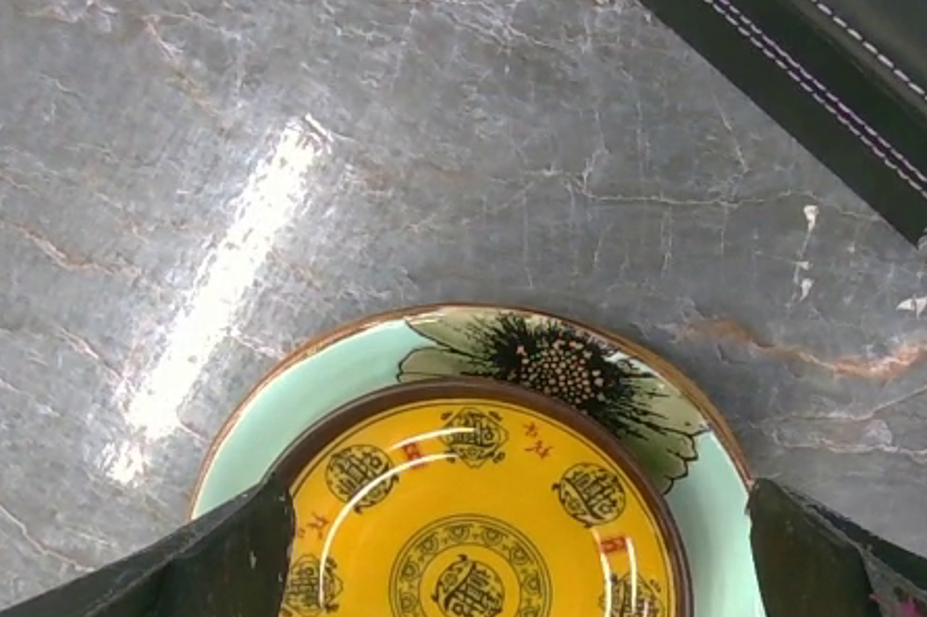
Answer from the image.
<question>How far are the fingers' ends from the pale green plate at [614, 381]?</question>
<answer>11.6 centimeters</answer>
